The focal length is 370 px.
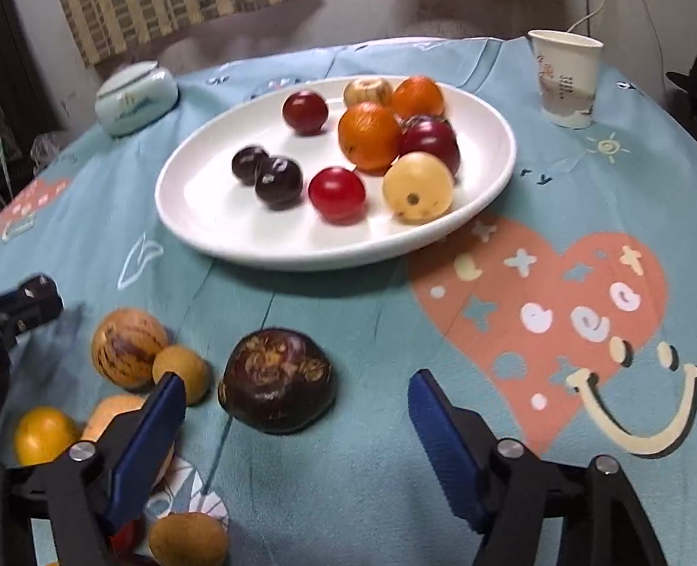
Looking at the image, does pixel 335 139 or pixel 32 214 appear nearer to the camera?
pixel 335 139

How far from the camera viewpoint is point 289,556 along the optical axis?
10.6 cm

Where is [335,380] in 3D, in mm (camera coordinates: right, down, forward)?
(-5, 42, 155)

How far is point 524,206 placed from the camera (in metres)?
0.212

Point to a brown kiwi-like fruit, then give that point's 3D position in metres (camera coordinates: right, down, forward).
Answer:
[189, 544], at (-0.051, 0.090, 0.093)

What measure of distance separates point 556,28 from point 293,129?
0.976 meters

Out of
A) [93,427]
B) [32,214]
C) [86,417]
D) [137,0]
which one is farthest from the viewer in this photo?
[137,0]

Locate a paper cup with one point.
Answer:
[564,77]

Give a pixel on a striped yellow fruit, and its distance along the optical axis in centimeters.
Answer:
[127, 348], 14.4 centimeters

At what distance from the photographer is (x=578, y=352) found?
0.470 feet

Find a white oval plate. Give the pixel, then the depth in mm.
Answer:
[208, 213], 236 mm

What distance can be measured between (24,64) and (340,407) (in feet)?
5.849

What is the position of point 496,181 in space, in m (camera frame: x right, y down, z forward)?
(0.079, -0.053, 0.177)

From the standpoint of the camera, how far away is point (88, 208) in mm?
299

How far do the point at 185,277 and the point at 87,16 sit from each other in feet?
4.338

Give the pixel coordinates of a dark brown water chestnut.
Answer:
(276, 380)

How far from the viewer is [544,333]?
15.3 centimetres

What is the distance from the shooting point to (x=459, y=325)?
16.5cm

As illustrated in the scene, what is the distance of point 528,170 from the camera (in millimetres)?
234

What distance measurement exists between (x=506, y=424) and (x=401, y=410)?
4.4 centimetres

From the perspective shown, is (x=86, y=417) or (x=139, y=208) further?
(x=139, y=208)

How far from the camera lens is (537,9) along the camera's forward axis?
2.305 ft

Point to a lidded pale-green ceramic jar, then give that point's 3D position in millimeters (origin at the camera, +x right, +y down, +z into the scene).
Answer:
(135, 100), at (-293, -262, 408)
